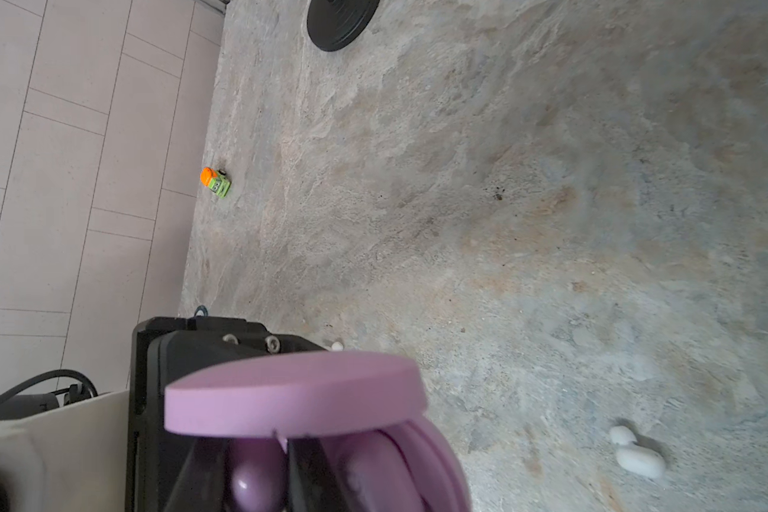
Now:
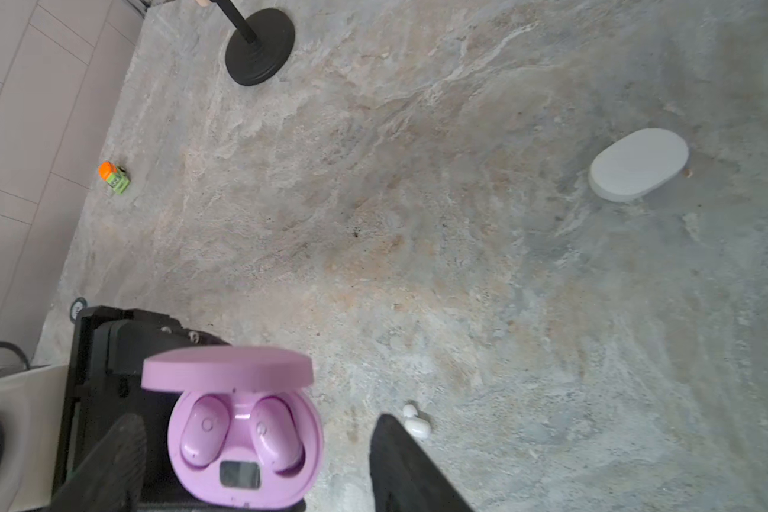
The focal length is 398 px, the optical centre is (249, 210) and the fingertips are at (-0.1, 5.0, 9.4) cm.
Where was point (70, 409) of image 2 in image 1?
[133, 446]
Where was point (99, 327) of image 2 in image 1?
[152, 343]
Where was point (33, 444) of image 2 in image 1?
[63, 500]
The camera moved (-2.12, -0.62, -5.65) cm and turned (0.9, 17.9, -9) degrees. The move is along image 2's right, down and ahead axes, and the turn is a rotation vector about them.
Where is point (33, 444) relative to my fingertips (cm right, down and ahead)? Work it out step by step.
Same point in image 1: (63, 500)
Lens distortion: small
With the camera's turn undone = (63, 500) rotated by (-0.9, -17.9, 9) degrees = (-188, 535)
Disparity in x = -188 - 33 = -221 px
Pixels from centre = -188 - 249 = -437 px
Depth = (focal length · move right - pixels from centre · move ahead) / disparity = (398 · (-2.12) - (-437) · (-5.65)) / (-221) = (-843.76 - 2469.05) / (-221) = -3312.81 / (-221) = 15.0 cm
Right of the camera ≈ -8.1 cm
Down from the camera ≈ 8.2 cm
Offset = (right, down, depth) - fingertips = (-8.1, 8.2, 15.0) - (-0.1, 5.0, 9.4) = (-8.0, 3.2, 5.6) cm
Is that point where the fingertips would close? no
